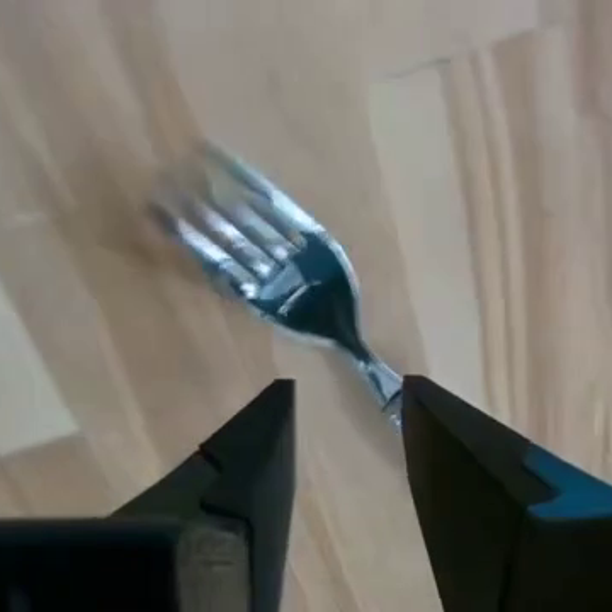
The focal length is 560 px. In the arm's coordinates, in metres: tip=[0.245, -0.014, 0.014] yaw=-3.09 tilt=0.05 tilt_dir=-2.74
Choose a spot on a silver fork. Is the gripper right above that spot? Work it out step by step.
Silver fork: pixel (272, 271)
Going straight down, the gripper lands at: (335, 346)
Error right in the picture ≈ -0.016 m
Error up in the picture ≈ 0.019 m
Picture right, in the arm's axes = (cos(yaw), sin(yaw)) = (cos(-3.09), sin(-3.09)) = (-0.999, -0.052)
Picture up, in the arm's axes = (-sin(yaw), cos(yaw)) = (0.052, -0.999)
Move = error right × picture right + error up × picture up = -0.016 × (-0.999, -0.052) + 0.019 × (0.052, -0.999) = (0.017, -0.018) m
Target = tip + move = (0.245, -0.014) + (0.017, -0.018) = (0.262, -0.032) m
Length of the move = √(0.017² + (-0.018)²) = 0.025 m
Lined up (within 0.02 m)? 0.025 ≥ 0.02, so no
